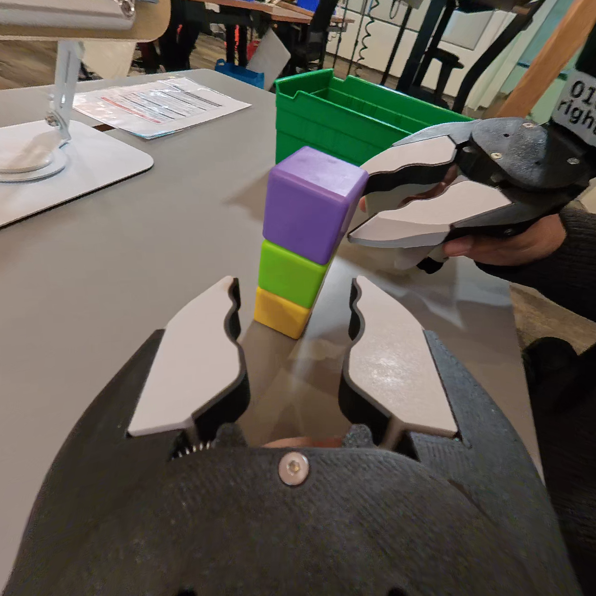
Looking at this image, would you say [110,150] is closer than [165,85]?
Yes

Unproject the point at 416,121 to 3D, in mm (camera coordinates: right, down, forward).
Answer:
(202, -303, 428)

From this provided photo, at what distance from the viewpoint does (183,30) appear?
217.8 centimetres

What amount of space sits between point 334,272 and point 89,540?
0.811ft

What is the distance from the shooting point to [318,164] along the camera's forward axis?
0.12m

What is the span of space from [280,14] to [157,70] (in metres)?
1.30

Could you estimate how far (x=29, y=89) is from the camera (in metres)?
0.39

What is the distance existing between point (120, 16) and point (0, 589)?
0.37 meters

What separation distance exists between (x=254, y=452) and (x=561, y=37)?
3.08m

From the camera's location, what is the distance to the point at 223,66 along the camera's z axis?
7.793 feet

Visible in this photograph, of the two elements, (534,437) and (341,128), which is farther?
(341,128)

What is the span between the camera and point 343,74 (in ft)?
14.43

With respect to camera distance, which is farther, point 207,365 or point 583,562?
point 583,562

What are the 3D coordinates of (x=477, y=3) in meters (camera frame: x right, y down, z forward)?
(1.023, -1.682, 1.427)

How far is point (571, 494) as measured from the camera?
0.18 meters

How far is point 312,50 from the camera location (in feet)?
9.24

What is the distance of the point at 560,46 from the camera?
5.731ft
